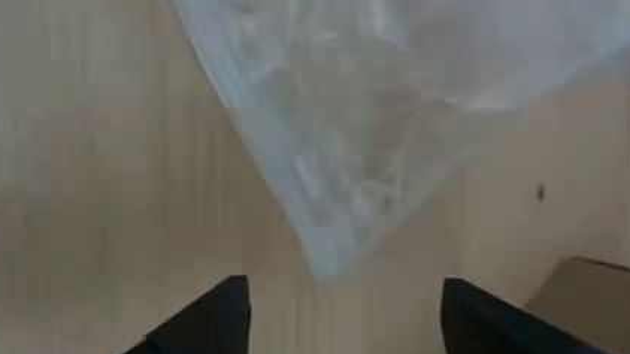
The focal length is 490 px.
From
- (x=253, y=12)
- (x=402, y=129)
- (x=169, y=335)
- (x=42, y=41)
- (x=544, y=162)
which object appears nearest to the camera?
(x=169, y=335)

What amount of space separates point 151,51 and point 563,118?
162 mm

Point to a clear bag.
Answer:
(411, 75)

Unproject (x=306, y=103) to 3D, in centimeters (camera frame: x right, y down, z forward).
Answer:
(-0.3, -2.4, 16.1)

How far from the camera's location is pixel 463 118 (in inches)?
7.29

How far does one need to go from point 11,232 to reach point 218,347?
89 mm

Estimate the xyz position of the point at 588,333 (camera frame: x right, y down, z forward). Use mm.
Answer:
(98, 56, 173)

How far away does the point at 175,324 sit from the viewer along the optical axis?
0.076 metres

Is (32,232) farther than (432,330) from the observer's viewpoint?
No

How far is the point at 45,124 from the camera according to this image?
0.431 feet

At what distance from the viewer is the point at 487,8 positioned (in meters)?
0.185

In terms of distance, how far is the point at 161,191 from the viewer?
5.70 inches

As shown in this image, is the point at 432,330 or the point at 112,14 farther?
the point at 432,330

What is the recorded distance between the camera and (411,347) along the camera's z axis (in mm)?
185

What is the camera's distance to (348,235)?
17.1cm

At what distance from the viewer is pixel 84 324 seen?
0.139 m

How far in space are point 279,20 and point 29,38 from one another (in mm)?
72

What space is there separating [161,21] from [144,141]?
3.5 centimetres
